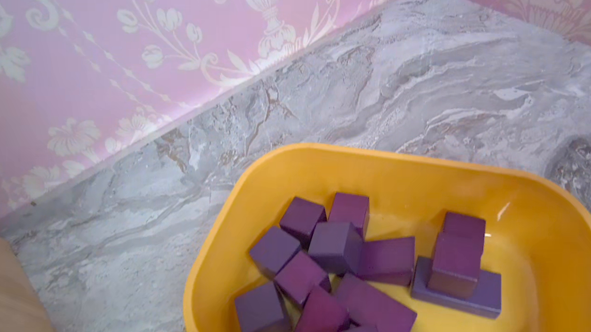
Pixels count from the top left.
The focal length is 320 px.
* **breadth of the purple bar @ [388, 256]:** 4.3 cm
